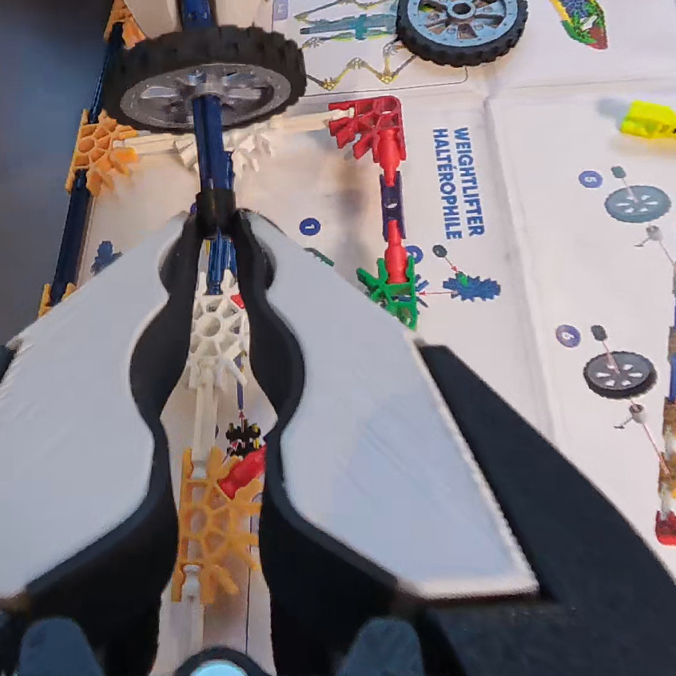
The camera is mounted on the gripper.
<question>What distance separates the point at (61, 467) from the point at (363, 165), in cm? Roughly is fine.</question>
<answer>Roughly 17 cm in a straight line.</answer>
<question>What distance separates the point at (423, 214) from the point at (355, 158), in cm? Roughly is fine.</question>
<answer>Roughly 3 cm in a straight line.</answer>
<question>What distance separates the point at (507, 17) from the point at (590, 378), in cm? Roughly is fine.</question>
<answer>Roughly 13 cm in a straight line.</answer>
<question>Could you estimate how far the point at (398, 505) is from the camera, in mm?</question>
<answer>Its depth is about 76 mm.</answer>
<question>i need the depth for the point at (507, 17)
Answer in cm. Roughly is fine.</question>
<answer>Maybe 24 cm.</answer>
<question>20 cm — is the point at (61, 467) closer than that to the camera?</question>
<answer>Yes</answer>
